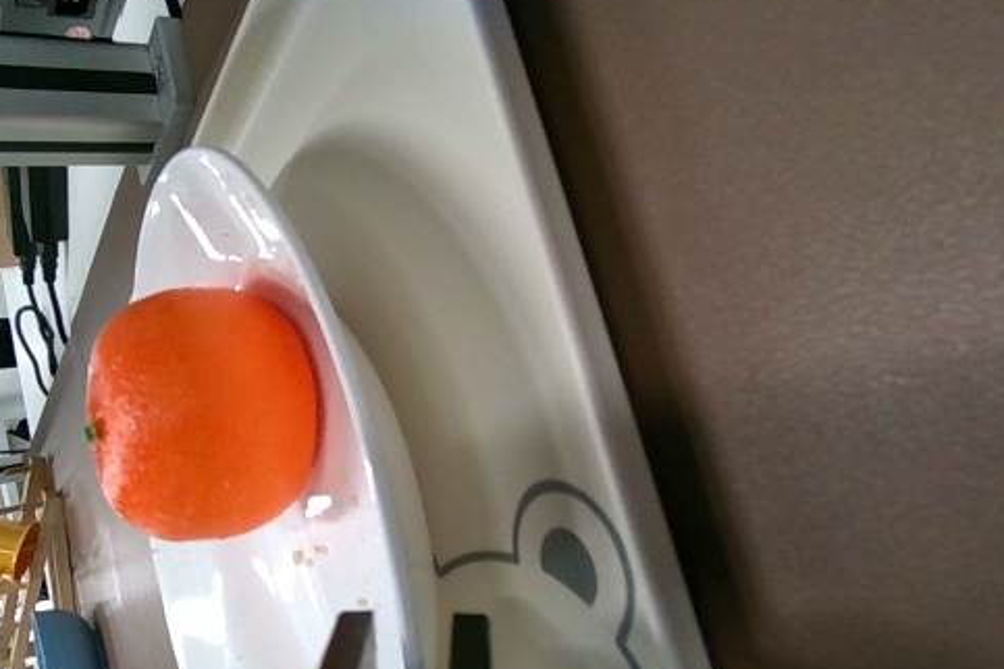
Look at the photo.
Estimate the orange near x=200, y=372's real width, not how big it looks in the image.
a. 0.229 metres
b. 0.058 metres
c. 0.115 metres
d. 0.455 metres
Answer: b
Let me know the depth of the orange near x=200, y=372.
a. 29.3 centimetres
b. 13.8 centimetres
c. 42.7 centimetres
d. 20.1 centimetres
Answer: d
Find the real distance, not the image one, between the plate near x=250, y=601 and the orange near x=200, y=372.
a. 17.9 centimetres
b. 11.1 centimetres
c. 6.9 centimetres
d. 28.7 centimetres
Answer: b
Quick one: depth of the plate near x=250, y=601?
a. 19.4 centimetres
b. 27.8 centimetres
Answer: b
